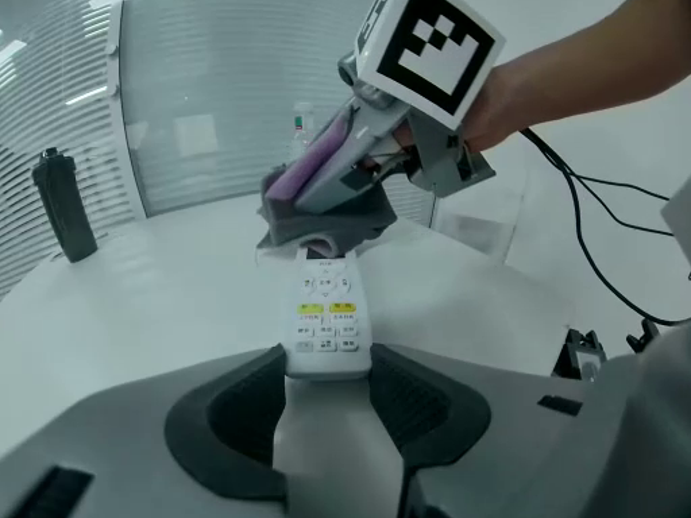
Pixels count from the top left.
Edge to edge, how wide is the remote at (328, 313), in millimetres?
Measured across, the remote at (328, 313) comes to 43 mm.

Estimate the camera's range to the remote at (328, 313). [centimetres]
The remote at (328, 313) has a depth from the camera of 10.9 cm.

